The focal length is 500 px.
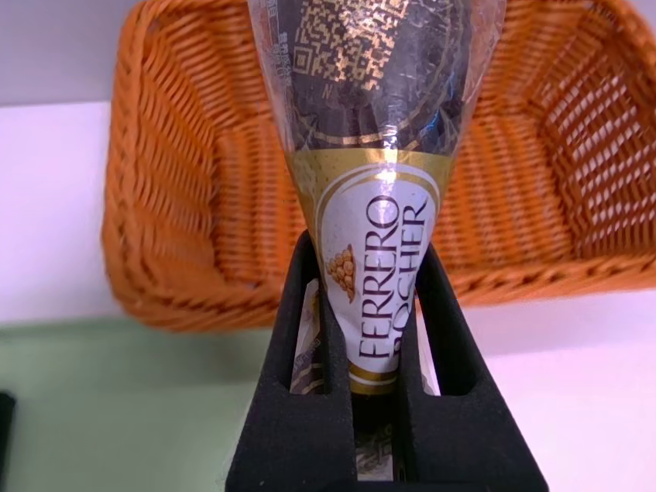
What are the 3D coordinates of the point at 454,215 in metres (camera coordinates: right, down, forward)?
(0.080, -0.020, 0.322)

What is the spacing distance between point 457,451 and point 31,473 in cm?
25.8

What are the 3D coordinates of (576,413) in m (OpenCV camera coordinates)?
(0.139, 0.094, 0.281)

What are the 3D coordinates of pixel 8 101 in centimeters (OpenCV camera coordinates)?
(-22.5, -10.1, 34.6)

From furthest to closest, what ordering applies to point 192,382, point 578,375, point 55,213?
point 55,213, point 578,375, point 192,382

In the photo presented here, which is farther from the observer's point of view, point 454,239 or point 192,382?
point 454,239

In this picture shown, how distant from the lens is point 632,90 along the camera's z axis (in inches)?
11.37

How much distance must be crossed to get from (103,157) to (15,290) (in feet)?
0.340

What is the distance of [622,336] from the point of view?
304 mm

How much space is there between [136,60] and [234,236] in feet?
0.356

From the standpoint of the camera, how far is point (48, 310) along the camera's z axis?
11.17 inches

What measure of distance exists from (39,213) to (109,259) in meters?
0.141

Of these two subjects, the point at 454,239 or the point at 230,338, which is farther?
the point at 454,239

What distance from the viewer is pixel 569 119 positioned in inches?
12.94

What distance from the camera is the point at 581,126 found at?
1.050 feet

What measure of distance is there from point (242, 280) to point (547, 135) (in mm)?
226

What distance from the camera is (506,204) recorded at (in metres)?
0.326

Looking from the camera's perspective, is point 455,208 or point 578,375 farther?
point 455,208

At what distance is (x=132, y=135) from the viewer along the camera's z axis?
23.8 centimetres

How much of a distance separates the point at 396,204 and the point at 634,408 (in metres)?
0.280

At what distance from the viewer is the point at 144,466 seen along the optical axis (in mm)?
251

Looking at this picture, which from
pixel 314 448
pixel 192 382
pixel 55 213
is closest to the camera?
pixel 314 448

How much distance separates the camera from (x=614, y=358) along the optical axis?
29.7 centimetres
